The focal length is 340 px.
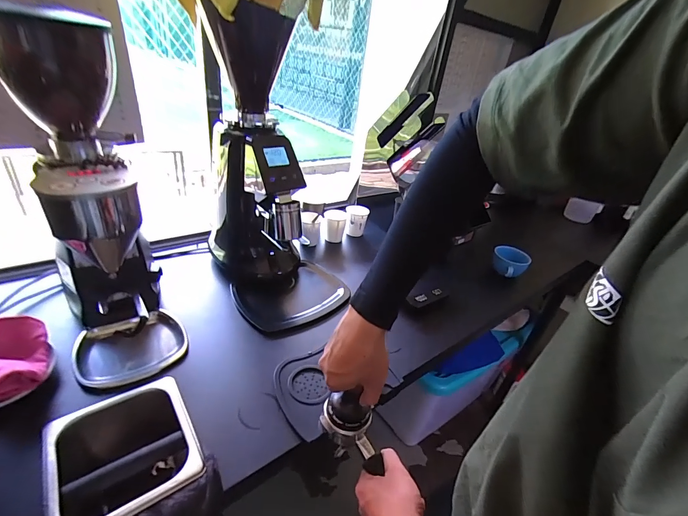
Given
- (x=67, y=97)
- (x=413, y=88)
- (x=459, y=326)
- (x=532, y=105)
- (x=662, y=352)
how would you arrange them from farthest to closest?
1. (x=413, y=88)
2. (x=459, y=326)
3. (x=67, y=97)
4. (x=532, y=105)
5. (x=662, y=352)

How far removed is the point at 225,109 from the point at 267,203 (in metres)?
0.397

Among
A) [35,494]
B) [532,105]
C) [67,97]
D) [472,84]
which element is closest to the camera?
[532,105]

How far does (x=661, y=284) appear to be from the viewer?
19.1 cm

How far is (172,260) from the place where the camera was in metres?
0.819

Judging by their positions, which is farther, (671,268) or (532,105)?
(532,105)

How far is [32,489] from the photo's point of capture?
39.8 centimetres

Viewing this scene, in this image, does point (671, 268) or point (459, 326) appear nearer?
point (671, 268)

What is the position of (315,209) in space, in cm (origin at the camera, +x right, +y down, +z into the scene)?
(-8.5, -14.3, 100.3)

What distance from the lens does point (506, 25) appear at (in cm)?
144.2

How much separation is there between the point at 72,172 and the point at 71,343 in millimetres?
321

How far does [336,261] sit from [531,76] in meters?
0.682

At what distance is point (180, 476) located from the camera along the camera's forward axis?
1.374 feet

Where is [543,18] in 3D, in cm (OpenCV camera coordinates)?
(92.7, -111.3, 156.6)

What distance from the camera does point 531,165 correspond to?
29.3 centimetres

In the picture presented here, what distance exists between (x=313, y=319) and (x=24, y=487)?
46.1cm

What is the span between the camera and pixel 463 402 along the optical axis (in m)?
1.607

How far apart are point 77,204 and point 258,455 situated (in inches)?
16.19

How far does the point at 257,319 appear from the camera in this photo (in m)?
0.691

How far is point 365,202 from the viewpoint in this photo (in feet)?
4.420

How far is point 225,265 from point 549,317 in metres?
1.264

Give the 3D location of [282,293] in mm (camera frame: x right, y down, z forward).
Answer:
(-149, 87, 814)
